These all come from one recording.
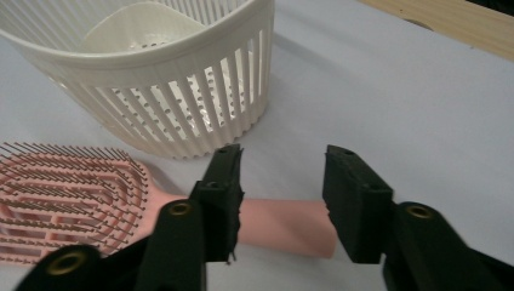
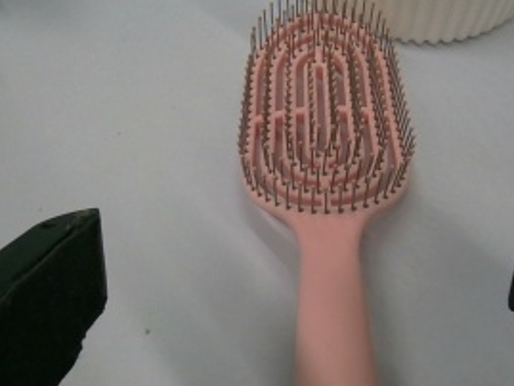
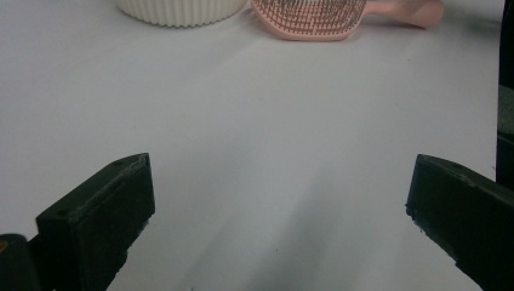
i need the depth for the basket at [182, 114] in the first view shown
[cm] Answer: 13 cm
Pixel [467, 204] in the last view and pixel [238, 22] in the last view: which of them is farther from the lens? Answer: Pixel [238, 22] in the last view
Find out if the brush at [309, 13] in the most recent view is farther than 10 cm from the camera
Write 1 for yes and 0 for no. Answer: 1
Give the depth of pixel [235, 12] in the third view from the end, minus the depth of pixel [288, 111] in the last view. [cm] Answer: -10 cm
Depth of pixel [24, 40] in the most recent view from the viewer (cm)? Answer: 21 cm
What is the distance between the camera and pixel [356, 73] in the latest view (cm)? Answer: 24 cm
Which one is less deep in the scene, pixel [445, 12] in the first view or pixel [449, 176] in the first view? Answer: Pixel [449, 176] in the first view
